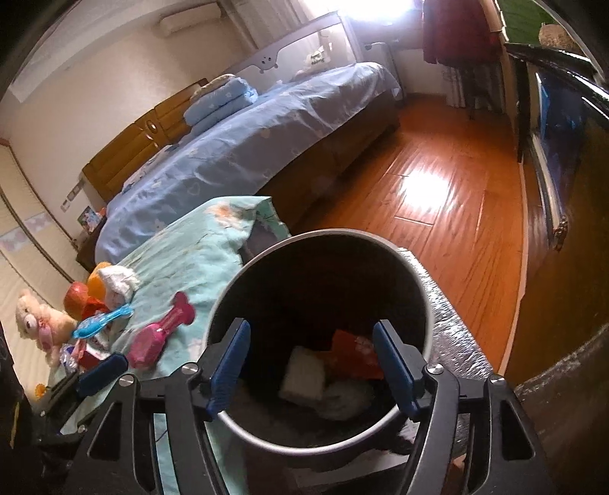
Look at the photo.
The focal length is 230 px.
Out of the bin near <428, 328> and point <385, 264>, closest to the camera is the bin near <428, 328>.
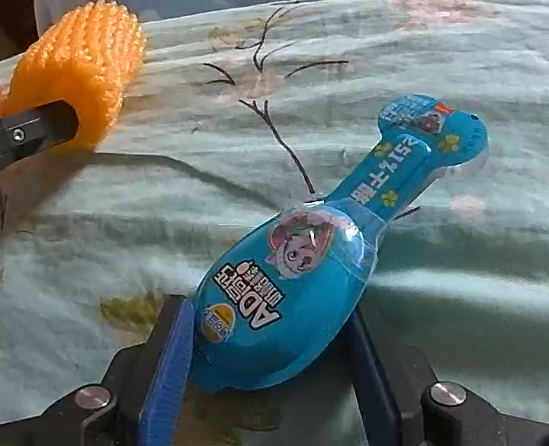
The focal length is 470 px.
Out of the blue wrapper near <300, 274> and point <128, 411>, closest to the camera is point <128, 411>.
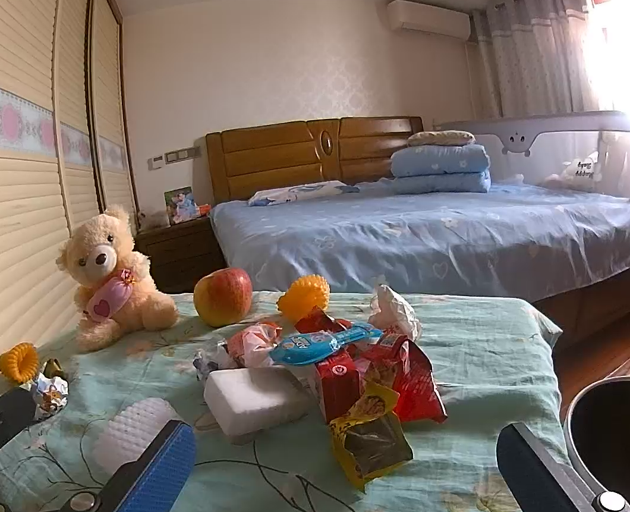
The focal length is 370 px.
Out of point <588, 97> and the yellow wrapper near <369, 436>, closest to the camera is the yellow wrapper near <369, 436>.
